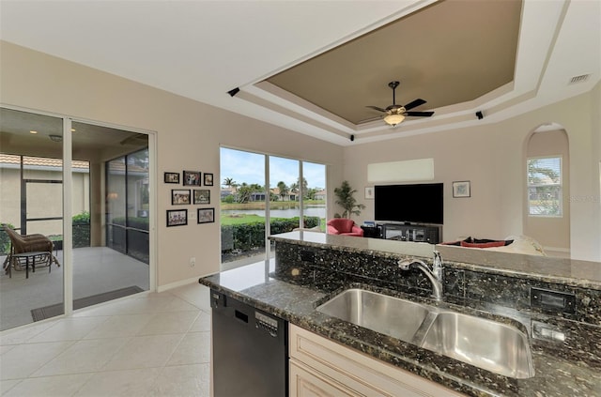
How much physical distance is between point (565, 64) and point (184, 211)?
17.1 ft

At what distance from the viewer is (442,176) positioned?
235 inches

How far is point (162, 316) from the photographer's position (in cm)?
287

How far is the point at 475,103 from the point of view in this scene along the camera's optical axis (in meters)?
4.96

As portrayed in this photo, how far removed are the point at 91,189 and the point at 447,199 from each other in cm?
667

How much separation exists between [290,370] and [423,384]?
57cm

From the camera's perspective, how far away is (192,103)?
399 centimetres

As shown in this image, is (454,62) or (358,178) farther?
(358,178)

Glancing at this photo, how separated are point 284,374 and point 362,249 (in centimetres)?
76

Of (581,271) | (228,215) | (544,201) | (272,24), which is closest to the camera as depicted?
(581,271)

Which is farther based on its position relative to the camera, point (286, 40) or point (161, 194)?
point (161, 194)

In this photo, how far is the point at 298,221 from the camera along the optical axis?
6.19m

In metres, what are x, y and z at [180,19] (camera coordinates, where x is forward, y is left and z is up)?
(2.28, 1.08, 1.62)

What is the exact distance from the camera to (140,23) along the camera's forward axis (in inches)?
92.0

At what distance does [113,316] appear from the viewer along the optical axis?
287 centimetres

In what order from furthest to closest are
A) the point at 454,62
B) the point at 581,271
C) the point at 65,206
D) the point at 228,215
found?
the point at 228,215 → the point at 454,62 → the point at 65,206 → the point at 581,271

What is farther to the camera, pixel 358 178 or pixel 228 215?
pixel 358 178

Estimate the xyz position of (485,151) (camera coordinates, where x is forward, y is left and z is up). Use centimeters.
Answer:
(541, -395, 101)

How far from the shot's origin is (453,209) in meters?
5.84

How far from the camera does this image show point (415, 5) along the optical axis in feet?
6.96

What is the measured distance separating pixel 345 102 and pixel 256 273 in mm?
4248

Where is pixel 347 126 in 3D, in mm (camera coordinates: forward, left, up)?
(6301, -1183, 1803)

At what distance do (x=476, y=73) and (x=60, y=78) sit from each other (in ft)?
17.9
